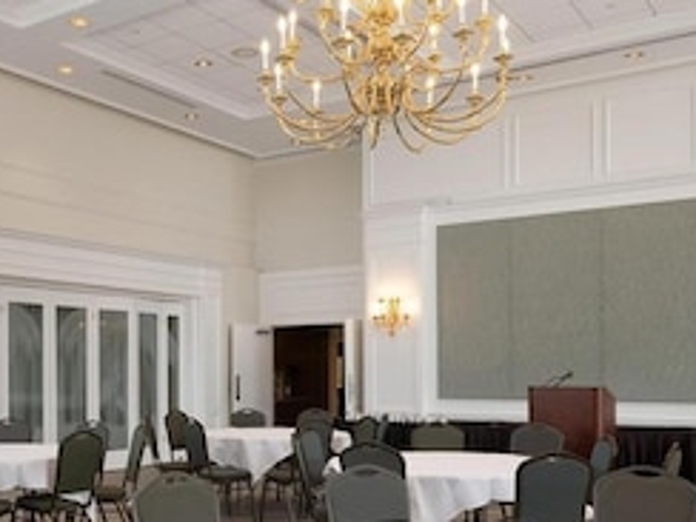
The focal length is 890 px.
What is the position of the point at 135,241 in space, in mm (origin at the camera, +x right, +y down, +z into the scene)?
(-2992, -275, 12242)

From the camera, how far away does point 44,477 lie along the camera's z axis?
20.7 feet

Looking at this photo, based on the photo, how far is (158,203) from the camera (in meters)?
12.7

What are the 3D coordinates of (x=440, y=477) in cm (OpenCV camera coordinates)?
(56, 139, 577)

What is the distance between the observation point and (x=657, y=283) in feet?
36.2

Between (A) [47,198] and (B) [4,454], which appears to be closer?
(B) [4,454]

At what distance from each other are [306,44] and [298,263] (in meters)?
4.90

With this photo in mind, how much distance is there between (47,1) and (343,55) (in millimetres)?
4808

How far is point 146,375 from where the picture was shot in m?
12.8

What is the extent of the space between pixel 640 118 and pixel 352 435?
513 cm

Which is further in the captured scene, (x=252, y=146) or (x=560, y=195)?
(x=252, y=146)

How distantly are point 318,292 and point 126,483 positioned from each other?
7.29 meters

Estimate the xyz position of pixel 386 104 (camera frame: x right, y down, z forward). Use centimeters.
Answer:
(17, -83, 509)

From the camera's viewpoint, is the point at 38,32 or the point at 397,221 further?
the point at 397,221

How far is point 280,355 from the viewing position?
14.6m

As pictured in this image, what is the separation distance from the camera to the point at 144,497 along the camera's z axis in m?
3.39

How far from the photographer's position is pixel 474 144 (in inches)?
472

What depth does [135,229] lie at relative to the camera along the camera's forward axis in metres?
12.3

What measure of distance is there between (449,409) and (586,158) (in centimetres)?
345

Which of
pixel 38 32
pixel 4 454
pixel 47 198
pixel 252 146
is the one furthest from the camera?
pixel 252 146

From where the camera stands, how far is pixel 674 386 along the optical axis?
10.8m

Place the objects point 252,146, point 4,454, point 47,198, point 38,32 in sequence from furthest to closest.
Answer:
point 252,146 > point 47,198 > point 38,32 > point 4,454

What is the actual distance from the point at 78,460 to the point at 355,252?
319 inches
